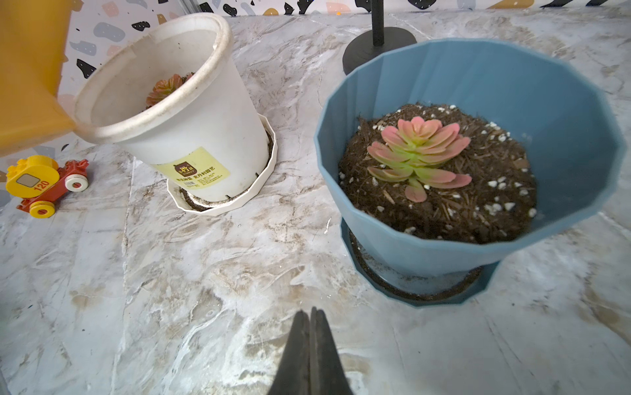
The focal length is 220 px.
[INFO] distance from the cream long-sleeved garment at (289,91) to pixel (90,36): cream long-sleeved garment not found
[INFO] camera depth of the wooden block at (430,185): can't see any wooden block
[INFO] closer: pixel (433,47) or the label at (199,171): pixel (433,47)
